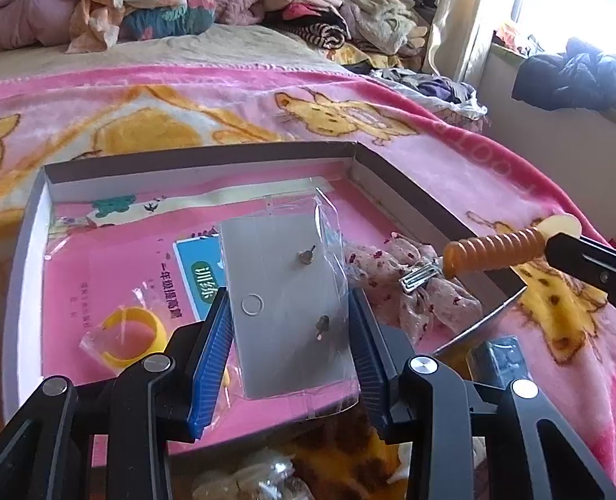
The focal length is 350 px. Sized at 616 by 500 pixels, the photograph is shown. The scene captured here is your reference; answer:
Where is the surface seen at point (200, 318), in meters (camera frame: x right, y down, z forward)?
(-0.061, 0.040, 0.192)

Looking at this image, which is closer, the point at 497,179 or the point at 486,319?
the point at 486,319

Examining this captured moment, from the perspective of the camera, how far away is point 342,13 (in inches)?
54.89

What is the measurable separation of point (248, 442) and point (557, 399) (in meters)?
0.223

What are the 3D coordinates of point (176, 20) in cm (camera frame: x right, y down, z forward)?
(-41.2, -71.9, 87.2)

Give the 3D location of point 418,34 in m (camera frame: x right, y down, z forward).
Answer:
(0.589, -1.090, 1.489)

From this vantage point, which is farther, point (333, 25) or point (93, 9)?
point (333, 25)

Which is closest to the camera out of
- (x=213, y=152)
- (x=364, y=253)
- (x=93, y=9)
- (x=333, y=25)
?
(x=364, y=253)

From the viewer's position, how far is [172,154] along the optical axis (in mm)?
266

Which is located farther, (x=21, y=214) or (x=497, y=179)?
(x=497, y=179)

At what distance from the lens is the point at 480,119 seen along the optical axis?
4.152ft

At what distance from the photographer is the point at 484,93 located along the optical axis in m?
1.581

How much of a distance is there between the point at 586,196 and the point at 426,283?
1.540 metres

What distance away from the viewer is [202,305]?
19.8 cm

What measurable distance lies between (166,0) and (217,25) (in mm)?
444

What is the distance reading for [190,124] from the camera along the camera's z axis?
390mm

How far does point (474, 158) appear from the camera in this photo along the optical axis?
49.2 cm

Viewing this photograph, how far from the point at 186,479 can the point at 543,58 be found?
1966mm

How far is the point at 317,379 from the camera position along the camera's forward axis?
113 mm

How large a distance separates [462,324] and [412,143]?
0.350 m

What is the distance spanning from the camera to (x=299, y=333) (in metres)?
0.114

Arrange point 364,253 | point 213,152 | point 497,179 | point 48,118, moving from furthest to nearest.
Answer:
point 497,179, point 48,118, point 213,152, point 364,253

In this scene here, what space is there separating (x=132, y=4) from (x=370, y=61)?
44.52 inches
